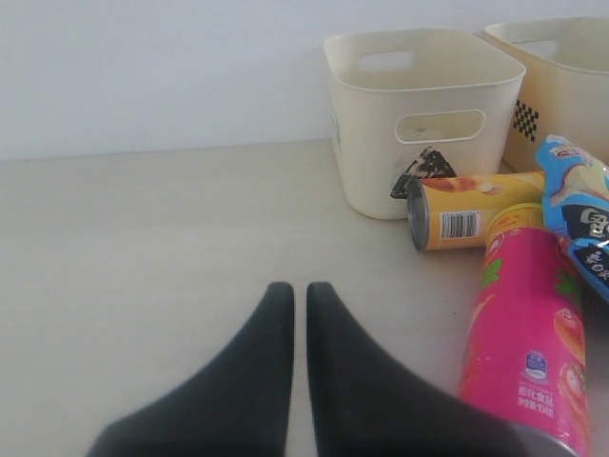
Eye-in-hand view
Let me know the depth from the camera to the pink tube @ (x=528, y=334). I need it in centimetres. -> 27.4 cm.
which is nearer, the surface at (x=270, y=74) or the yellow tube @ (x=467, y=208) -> The yellow tube @ (x=467, y=208).
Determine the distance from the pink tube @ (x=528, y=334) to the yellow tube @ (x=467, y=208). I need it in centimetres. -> 15.2 cm.
